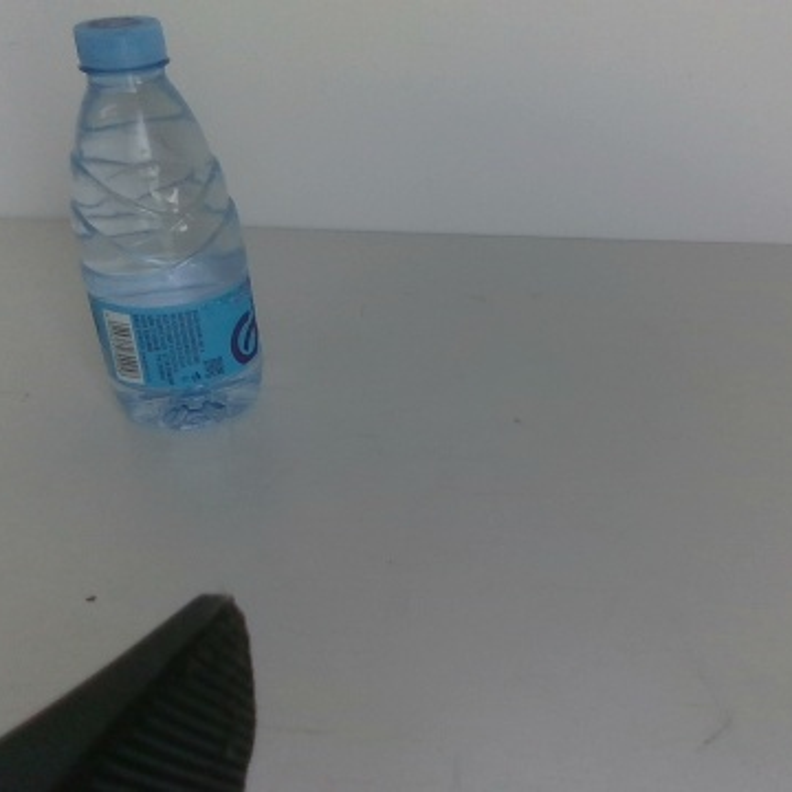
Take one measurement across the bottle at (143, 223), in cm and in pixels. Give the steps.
True size ≈ 6.3 cm
Edges: (77, 237), (235, 205)
Size in the image = √((235 − 77)² + (237 − 205)²) = 161 px
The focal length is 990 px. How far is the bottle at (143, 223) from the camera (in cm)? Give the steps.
Depth = focal length × true size ÷ size in the image = 990 × 6.3 ÷ 161 = 38.7 cm
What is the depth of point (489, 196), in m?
0.62
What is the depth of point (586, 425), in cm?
44.0
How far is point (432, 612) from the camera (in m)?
0.33
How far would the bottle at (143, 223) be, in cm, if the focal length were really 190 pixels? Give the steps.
Depth = focal length × true size ÷ size in the image = 190 × 6.3 ÷ 161 = 7.4 cm
